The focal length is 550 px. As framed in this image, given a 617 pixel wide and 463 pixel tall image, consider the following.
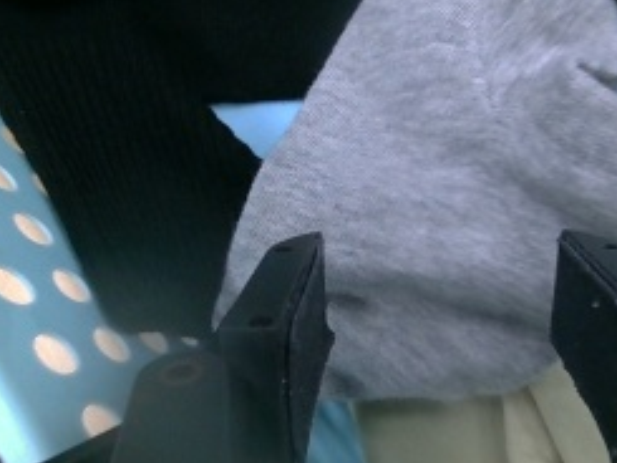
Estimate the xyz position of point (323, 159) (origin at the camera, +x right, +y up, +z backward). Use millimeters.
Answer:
(4, 15, -117)

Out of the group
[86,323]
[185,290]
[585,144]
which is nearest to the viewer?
[585,144]

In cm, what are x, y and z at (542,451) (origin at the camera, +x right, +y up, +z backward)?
(5.8, -5.4, -12.7)

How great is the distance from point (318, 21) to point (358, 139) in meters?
0.068

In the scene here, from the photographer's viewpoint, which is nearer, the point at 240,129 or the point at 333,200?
the point at 333,200

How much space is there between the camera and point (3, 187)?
12.6cm

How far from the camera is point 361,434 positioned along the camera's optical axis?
0.462 feet

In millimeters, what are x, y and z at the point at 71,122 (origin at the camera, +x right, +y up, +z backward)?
(-60, 28, -152)

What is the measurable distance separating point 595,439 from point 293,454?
0.088 metres

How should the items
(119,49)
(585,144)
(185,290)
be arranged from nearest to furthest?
(585,144) → (185,290) → (119,49)

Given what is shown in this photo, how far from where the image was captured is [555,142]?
9.7 cm

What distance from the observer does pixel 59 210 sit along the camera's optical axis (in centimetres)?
13.4

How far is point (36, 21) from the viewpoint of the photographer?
16.4 cm

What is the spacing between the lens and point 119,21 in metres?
0.172

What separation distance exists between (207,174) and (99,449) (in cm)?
10.0

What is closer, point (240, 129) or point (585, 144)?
point (585, 144)

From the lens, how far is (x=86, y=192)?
140 mm

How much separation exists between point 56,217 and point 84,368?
0.044 metres

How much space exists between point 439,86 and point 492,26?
0.019 meters

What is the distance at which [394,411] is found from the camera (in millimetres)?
143

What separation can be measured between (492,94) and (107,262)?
9.4 centimetres

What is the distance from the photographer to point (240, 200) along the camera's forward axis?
15.7 centimetres

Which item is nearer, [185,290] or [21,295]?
[21,295]
